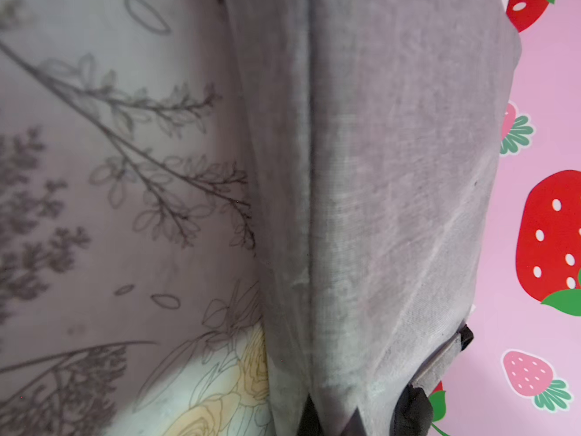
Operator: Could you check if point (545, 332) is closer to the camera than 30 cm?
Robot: No.
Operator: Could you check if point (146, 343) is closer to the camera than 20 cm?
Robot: Yes.
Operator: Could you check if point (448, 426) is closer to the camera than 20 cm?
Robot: No.
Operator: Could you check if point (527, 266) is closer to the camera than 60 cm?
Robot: Yes.
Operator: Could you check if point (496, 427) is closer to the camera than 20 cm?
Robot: No.
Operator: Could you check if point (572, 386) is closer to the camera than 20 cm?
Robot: No.
